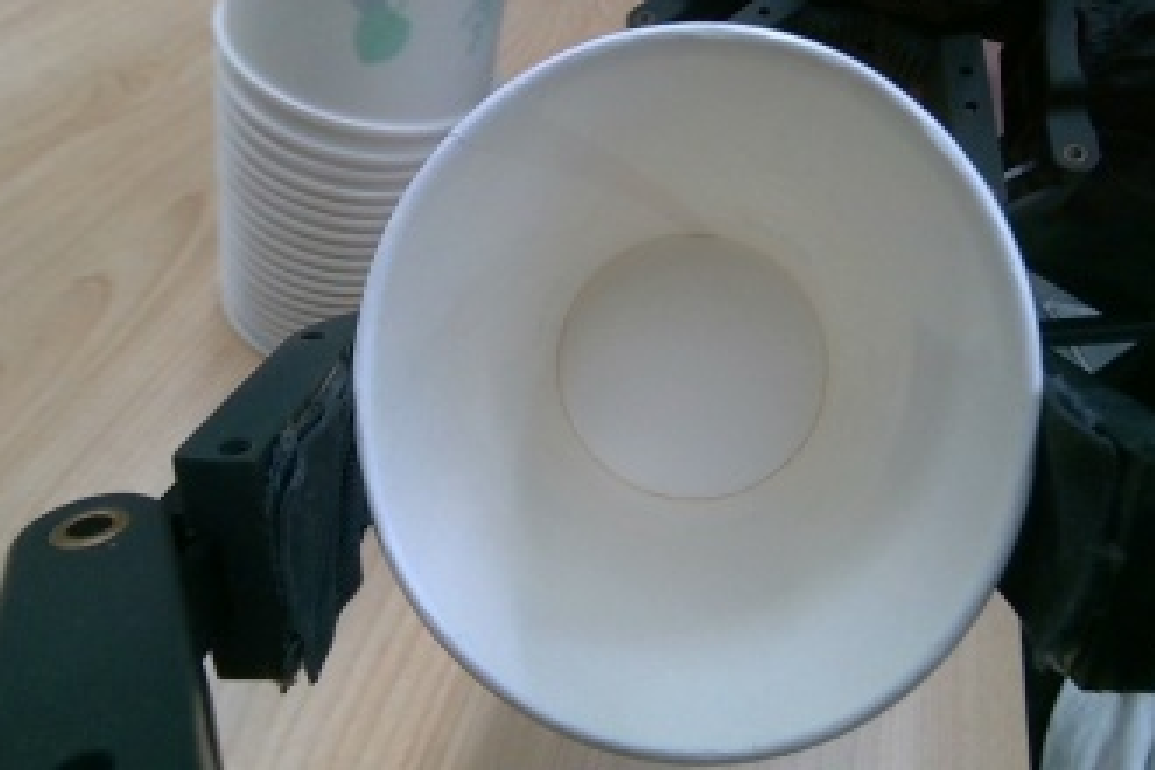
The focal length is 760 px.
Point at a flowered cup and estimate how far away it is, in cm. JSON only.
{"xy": [365, 8], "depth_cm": 16.0}
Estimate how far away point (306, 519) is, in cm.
7.6
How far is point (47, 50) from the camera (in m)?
0.304
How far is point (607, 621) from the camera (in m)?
0.091
